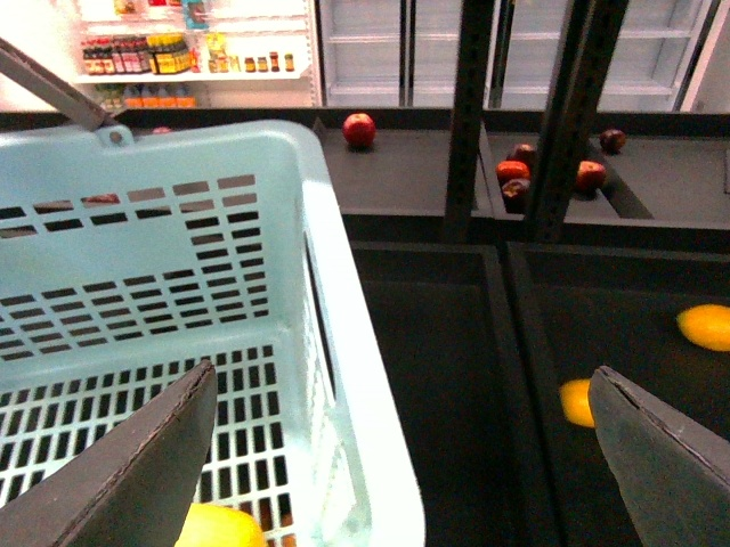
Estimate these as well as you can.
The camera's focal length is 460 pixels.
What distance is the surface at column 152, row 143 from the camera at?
approximately 292 millimetres
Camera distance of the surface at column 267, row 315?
approximately 402 millimetres
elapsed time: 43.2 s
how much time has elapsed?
43.2 seconds have elapsed.
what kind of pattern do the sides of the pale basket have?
they have rows of rectangular slots cut through them.
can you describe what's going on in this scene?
it looks like a grocery store produce area, with a pale slotted basket up close holding something yellow-orange. behind it are dark display bins with a few yellow and red fruits in them. farther back there are white shelves, some with bottles and jars and others looking empty.
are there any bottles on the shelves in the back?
yes, at the upper left
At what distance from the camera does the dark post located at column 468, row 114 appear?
approximately 716 millimetres
